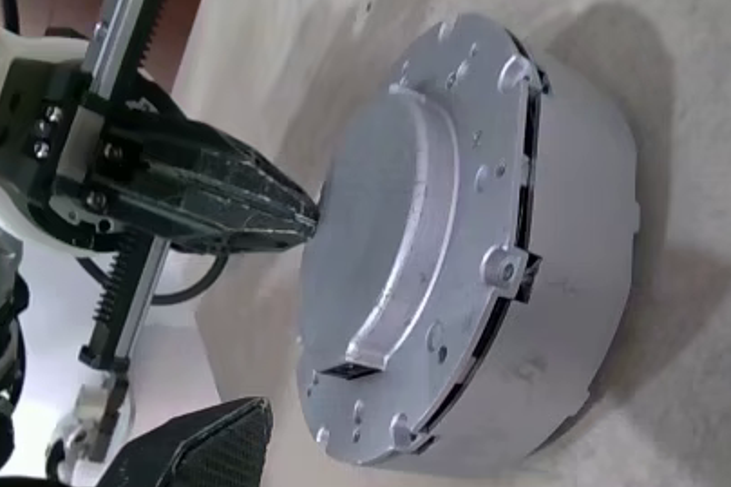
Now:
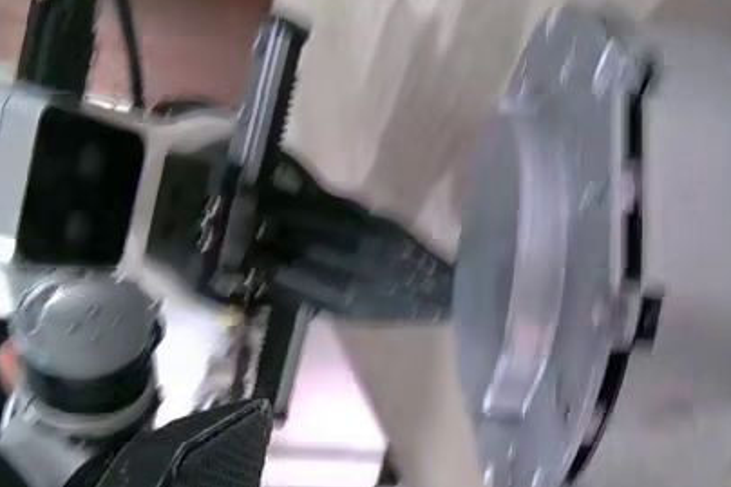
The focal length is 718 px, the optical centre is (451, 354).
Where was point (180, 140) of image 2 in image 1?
[30, 50]
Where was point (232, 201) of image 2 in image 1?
[76, 111]
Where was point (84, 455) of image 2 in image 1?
out of view
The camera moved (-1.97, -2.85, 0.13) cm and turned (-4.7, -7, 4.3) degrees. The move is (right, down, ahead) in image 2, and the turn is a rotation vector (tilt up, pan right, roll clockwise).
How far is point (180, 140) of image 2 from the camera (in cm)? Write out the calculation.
Match in image 1: (30, 50)
Lens distortion: small
Corrected for the turn = (30, 50) rotated by (4.7, 7, -4.3) degrees = (105, 29)
Disparity in y = 29 - 140 = -111 px
Pixels from centre = 29 - 354 = -325 px
Depth = (focal length · move down - pixels from centre · move ahead) / disparity = (718 · (-2.85) - (-325) · 0.13) / (-111) = (-2046.3 - (-42.25)) / (-111) = -2004.05 / (-111) = 18.1 cm
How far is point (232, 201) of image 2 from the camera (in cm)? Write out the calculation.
Match in image 1: (76, 111)
Lens distortion: small
Corrected for the turn = (76, 111) rotated by (4.7, 7, -4.3) degrees = (154, 84)
Disparity in y = 84 - 201 = -117 px
Pixels from centre = 84 - 354 = -270 px
Depth = (focal length · move down - pixels from centre · move ahead) / disparity = (718 · (-2.85) - (-270) · 0.13) / (-117) = (-2046.3 - (-35.1)) / (-117) = -2011.2 / (-117) = 17.2 cm
